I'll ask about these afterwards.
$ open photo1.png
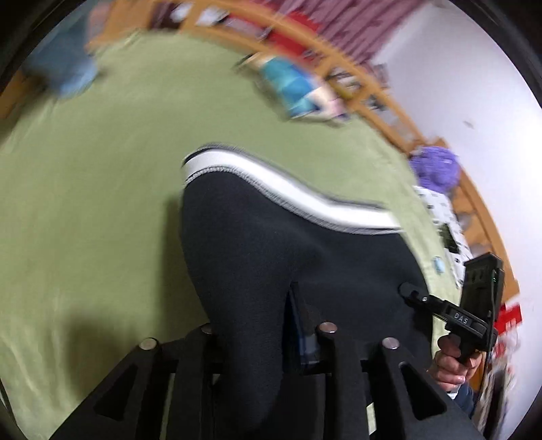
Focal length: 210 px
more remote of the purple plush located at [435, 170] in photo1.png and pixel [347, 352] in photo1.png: The purple plush located at [435, 170] in photo1.png
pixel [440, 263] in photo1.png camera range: 0.578 m
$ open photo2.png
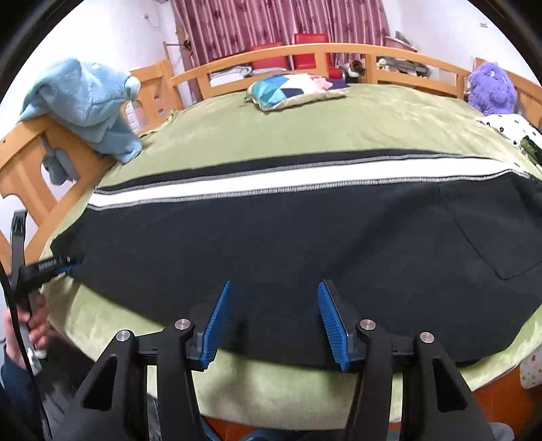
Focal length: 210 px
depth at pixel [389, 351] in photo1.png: 0.061 m
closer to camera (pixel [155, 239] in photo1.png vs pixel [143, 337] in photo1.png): Pixel [143, 337] in photo1.png
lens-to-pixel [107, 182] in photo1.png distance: 0.182 m
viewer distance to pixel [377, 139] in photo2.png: 0.357 m
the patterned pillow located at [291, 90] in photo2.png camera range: 0.566 m
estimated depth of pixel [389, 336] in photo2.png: 0.067 m
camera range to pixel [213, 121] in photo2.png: 0.648 m
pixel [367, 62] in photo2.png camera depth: 0.751 m
